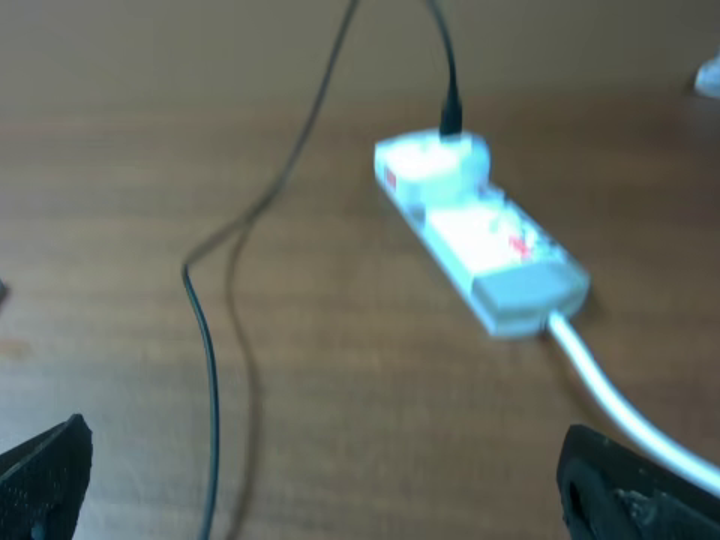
what depth is pixel (279, 128) at
Options: 0.186 meters | 0.309 meters | 0.514 meters | 0.853 meters
0.514 meters
Tell me how far into the scene pixel (176, 369) sits, measured from the camera.
Options: 0.138 meters | 0.270 meters | 0.070 meters
0.270 meters
Along the viewing direction, how far away is pixel (672, 263)?
Options: 0.325 meters | 1.498 meters | 0.698 meters | 3.215 meters
0.325 meters
What's the camera depth reading for pixel (36, 89)?
Options: 0.230 meters | 0.572 meters | 0.363 meters
0.572 meters
Please give distance of pixel (36, 89) from pixel (176, 369).
Options: 0.243 meters | 0.509 meters | 0.116 meters
0.509 meters
At what distance from the camera does pixel (108, 164) appear?
Options: 0.471 meters | 0.225 meters | 0.051 meters | 0.107 meters
0.471 meters
